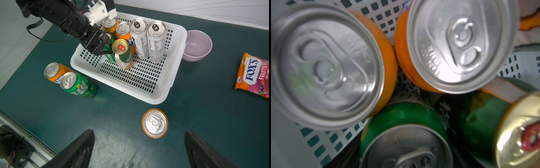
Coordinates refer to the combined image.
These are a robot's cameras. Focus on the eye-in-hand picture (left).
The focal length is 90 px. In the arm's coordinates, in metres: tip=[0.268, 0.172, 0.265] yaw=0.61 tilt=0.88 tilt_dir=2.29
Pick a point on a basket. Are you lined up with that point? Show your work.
Basket: pixel (152, 100)
Spot straight below the gripper: (144, 130)
Offset right in the picture ≈ 0.023 m
Offset up in the picture ≈ 0.067 m
Picture right, in the arm's axes = (cos(yaw), sin(yaw)) = (cos(0.61), sin(0.61)) = (0.820, 0.573)
Picture up, in the arm's axes = (-sin(yaw), cos(yaw)) = (-0.573, 0.820)
Move = offset right × picture right + offset up × picture up = 0.023 × (0.820, 0.573) + 0.067 × (-0.573, 0.820) = (-0.020, 0.068) m
New position = tip + move = (0.268, 0.172) + (-0.020, 0.068) = (0.248, 0.240) m
Length of the move = √((-0.020)² + 0.068²) = 0.071 m
Lined up (within 0.02 m)? 0.071 ≥ 0.02, so no
